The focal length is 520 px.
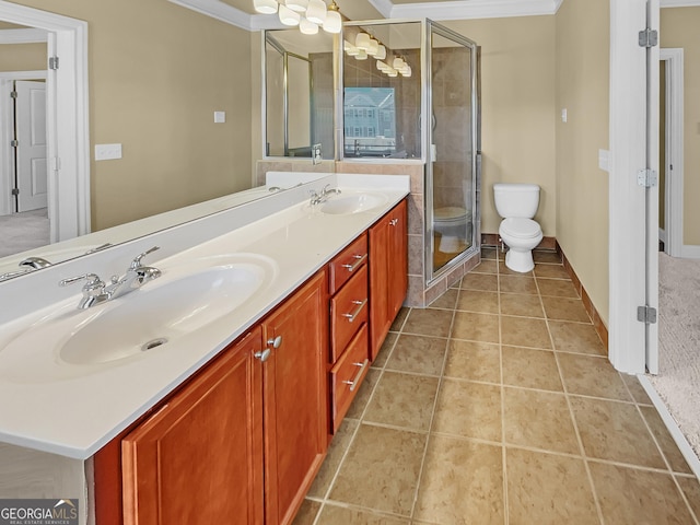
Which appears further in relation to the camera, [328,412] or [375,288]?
[375,288]

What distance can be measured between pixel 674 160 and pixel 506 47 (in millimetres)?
1881

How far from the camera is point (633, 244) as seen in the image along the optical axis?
2508 mm

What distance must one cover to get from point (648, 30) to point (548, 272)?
8.15 feet

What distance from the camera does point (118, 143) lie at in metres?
1.43

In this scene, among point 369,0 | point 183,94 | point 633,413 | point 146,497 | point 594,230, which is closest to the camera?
point 146,497

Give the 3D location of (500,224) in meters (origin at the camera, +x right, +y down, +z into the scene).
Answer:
(1.47, -0.37, 5.04)

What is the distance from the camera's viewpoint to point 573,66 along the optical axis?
3904 millimetres

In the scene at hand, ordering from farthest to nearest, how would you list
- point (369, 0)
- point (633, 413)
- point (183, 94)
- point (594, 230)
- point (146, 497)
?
point (369, 0), point (594, 230), point (633, 413), point (183, 94), point (146, 497)

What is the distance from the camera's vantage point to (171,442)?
2.93 ft

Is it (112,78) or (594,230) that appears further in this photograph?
(594,230)

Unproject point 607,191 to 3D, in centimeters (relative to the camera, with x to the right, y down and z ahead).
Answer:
(137, -38, 275)

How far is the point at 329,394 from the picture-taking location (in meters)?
1.87

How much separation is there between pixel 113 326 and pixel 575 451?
170 cm

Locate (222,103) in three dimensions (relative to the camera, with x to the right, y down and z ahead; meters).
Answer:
(-0.48, -0.60, 1.95)

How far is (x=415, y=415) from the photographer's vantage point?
225 cm

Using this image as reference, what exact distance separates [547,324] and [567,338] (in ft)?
0.84

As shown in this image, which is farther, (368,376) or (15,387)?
(368,376)

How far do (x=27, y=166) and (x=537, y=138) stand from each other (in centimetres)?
487

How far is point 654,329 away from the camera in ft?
8.31

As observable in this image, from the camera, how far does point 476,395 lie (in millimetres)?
2420

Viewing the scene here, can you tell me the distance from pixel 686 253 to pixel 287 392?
4.69 meters

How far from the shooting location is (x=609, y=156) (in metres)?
2.60
